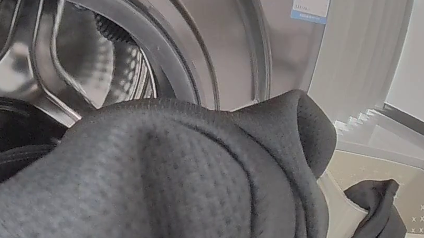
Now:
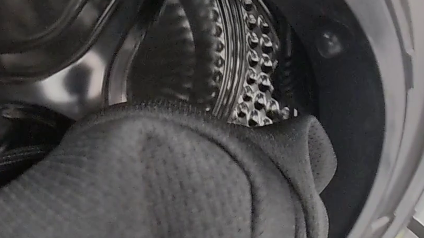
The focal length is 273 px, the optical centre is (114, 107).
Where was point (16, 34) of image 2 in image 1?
out of view
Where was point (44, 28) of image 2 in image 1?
out of view
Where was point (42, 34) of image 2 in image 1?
out of view
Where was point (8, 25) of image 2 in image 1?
out of view
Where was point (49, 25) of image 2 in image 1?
out of view
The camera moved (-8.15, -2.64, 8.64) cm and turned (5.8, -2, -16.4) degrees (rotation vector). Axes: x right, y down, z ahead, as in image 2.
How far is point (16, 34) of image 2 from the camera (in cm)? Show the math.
In image 1: out of view, so can't triangulate
Depth ≈ 32.0 cm
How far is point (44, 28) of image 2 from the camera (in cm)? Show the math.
In image 1: out of view, so can't triangulate
Depth ≈ 31.8 cm
